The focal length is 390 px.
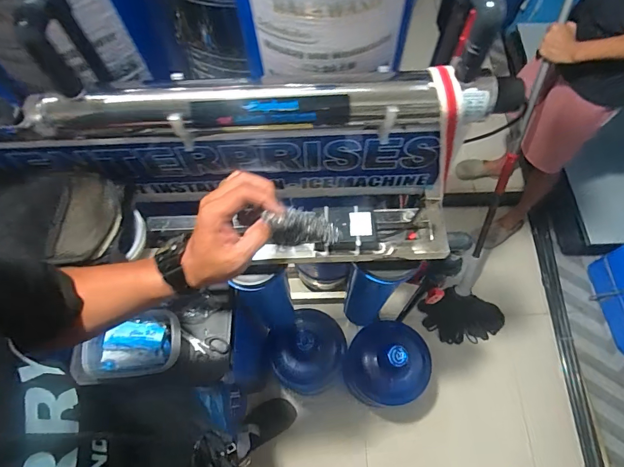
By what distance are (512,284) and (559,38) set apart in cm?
95.0

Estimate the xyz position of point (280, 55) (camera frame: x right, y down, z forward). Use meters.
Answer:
(-0.042, -0.238, 0.524)

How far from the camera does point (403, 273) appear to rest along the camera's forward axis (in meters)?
0.666

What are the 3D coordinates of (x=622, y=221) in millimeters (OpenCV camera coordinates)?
(1251, -50, 1564)

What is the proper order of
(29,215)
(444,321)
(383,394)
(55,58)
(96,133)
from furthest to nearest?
(444,321) → (383,394) → (29,215) → (96,133) → (55,58)

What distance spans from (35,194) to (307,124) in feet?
1.364

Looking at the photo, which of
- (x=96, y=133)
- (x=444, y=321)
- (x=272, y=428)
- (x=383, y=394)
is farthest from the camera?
(x=444, y=321)

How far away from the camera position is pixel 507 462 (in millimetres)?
1376

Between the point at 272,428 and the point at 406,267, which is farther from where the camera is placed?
the point at 272,428

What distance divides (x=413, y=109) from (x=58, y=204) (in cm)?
52.0

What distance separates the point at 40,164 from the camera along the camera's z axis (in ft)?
1.882

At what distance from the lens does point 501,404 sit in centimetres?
146.5

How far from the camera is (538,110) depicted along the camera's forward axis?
47.62 inches

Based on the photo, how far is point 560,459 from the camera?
53.74 inches

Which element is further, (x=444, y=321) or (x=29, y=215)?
(x=444, y=321)

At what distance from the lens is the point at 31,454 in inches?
9.76

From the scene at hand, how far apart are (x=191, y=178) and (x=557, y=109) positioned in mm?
1110

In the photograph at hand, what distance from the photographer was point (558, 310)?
1.616 metres

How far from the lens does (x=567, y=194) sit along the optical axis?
1.583 meters

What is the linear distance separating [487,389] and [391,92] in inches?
55.45

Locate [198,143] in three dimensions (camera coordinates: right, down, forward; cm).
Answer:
(-15.7, -12.4, 54.2)

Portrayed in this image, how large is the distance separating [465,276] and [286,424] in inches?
35.93

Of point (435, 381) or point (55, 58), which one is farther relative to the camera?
point (435, 381)
